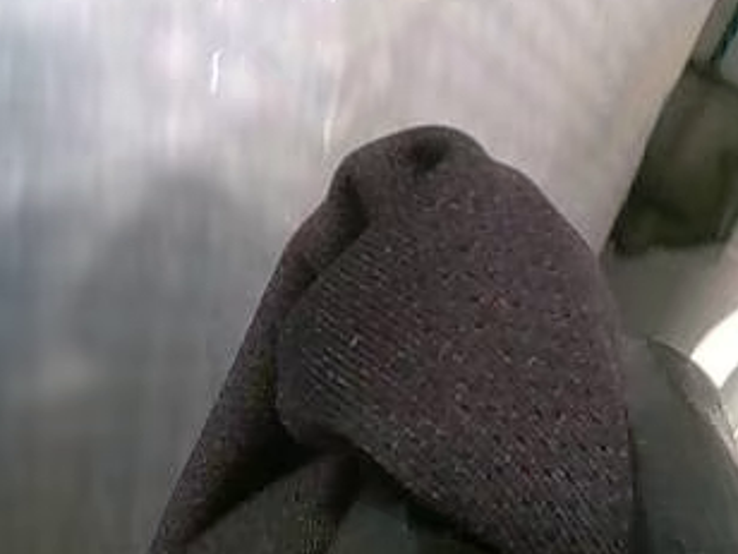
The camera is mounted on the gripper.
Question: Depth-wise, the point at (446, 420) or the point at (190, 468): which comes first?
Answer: the point at (446, 420)

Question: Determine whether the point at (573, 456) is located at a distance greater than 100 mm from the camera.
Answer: nope

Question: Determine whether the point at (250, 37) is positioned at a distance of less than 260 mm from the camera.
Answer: yep

